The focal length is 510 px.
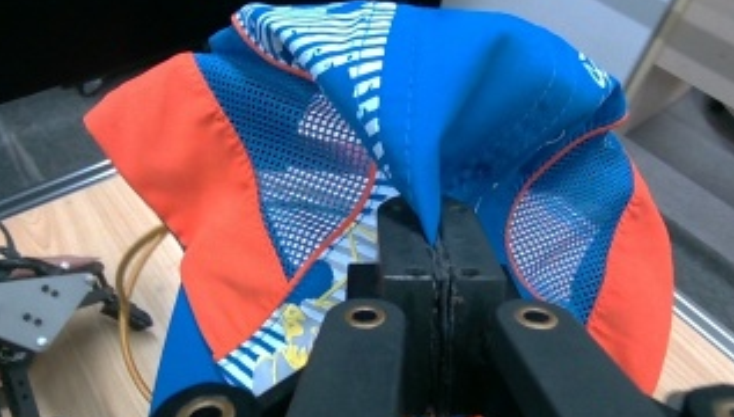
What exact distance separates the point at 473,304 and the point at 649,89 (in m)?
1.679

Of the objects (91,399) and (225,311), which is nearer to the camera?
(225,311)

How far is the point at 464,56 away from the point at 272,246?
0.228 ft

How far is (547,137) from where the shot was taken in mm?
129

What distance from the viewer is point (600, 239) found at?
135mm

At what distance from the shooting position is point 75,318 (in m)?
0.458

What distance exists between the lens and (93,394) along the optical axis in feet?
1.367

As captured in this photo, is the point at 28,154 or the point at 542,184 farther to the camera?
the point at 28,154

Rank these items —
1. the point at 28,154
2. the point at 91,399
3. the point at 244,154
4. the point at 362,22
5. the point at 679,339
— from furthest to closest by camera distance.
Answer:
1. the point at 28,154
2. the point at 679,339
3. the point at 91,399
4. the point at 244,154
5. the point at 362,22

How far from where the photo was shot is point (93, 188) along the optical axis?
22.13 inches

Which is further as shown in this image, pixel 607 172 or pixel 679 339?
pixel 679 339

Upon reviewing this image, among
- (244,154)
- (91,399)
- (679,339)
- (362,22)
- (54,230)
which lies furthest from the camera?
(54,230)

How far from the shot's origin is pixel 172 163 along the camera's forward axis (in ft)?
0.500

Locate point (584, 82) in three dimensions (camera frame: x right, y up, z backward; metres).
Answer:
(0.053, 0.031, -0.121)

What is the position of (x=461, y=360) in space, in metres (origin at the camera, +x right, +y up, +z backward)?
(0.016, -0.025, -0.082)

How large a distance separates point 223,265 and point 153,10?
151.0 cm

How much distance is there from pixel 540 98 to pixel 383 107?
0.041 m

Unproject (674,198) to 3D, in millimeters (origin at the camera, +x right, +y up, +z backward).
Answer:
(924, 31, -1480)

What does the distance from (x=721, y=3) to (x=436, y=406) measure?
146.2 cm

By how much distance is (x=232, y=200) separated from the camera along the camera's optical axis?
149 millimetres

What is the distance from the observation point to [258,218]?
0.470 ft

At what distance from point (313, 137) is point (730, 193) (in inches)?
70.09

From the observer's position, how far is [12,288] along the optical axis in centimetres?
32.4
